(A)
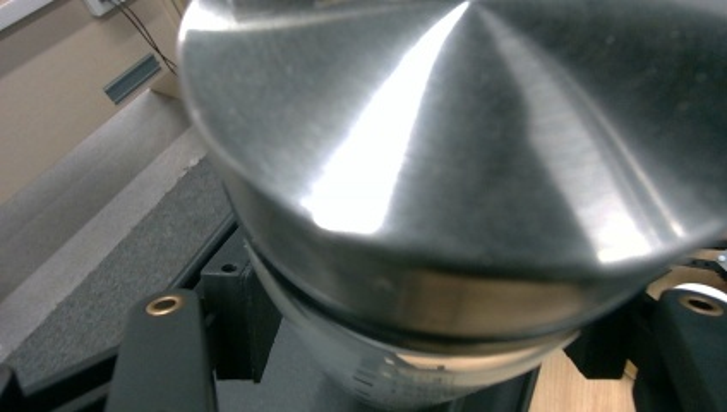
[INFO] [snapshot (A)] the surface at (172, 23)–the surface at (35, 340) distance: 1.24 meters.
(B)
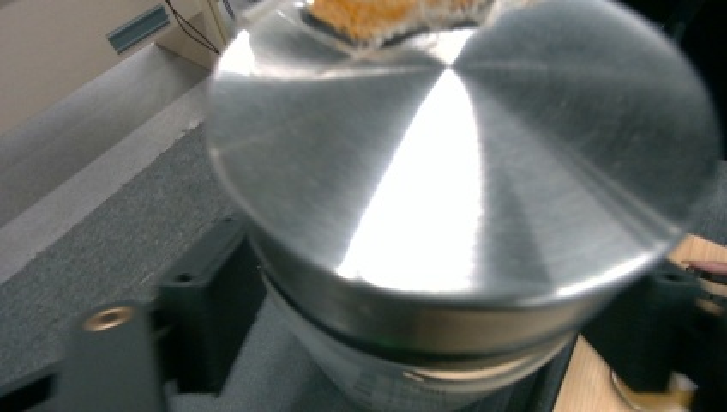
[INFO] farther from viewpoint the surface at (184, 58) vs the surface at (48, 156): The surface at (184, 58).
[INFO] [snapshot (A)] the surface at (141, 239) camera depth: 1.43 meters.
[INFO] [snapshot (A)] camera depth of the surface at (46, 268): 1.40 meters.
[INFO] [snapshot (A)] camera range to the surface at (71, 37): 1.18 meters.
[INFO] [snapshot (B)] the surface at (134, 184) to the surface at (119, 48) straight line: 0.48 meters.
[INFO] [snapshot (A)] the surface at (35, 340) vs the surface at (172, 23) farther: The surface at (172, 23).
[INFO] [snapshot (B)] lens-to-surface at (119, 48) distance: 1.30 meters.
